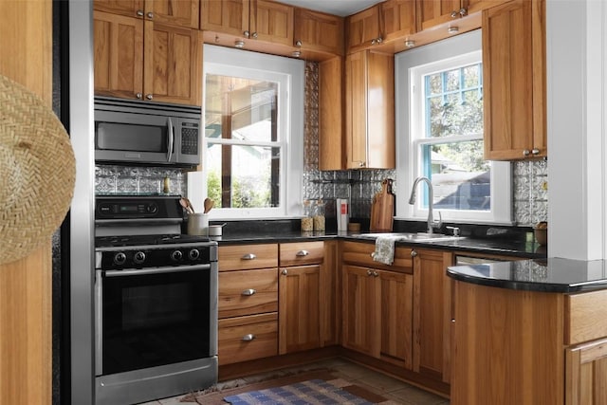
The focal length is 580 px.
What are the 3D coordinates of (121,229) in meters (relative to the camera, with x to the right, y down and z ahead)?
(-1.15, 0.17, 3.67)

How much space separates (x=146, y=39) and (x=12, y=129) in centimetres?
241

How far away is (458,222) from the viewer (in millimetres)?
3990

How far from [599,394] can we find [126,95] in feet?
9.72

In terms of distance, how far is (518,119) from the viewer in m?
3.23

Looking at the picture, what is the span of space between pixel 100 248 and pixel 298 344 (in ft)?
4.95

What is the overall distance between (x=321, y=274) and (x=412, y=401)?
108cm

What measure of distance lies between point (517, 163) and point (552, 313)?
73.0 inches

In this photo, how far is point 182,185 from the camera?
406 centimetres

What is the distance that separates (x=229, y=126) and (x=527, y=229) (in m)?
2.22

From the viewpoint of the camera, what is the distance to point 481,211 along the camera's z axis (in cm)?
390

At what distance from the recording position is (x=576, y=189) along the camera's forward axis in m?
2.61

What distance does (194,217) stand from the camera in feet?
12.6

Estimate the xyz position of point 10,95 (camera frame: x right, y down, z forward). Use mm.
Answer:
(-717, -263, 1422)

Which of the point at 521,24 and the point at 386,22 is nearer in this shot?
the point at 521,24

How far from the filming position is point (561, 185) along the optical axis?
2.67 metres

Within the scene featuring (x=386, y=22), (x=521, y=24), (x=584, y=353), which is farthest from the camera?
(x=386, y=22)

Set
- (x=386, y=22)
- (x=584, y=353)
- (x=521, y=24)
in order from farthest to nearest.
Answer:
1. (x=386, y=22)
2. (x=521, y=24)
3. (x=584, y=353)

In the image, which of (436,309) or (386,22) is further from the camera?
(386,22)

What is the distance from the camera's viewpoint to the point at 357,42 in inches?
175

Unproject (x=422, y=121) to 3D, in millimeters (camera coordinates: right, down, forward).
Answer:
(899, -609, 4383)

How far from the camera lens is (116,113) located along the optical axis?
3.51 meters

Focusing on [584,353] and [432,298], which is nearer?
[584,353]
